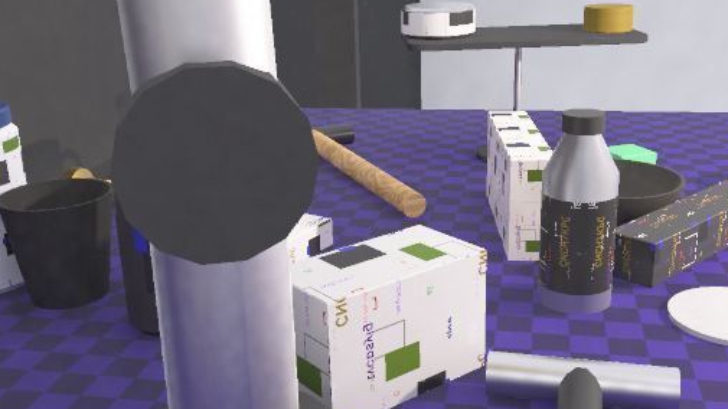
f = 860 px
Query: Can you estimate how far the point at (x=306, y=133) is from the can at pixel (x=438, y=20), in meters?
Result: About 0.642 meters.
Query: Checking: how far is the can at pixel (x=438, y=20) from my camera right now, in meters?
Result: About 0.954 meters.
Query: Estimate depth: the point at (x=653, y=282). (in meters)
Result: About 0.670 meters.
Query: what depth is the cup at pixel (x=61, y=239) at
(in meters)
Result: About 0.639 meters.
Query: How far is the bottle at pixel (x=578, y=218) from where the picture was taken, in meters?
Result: About 0.608 meters.
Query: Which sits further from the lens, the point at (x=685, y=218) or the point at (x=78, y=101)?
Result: The point at (x=78, y=101).
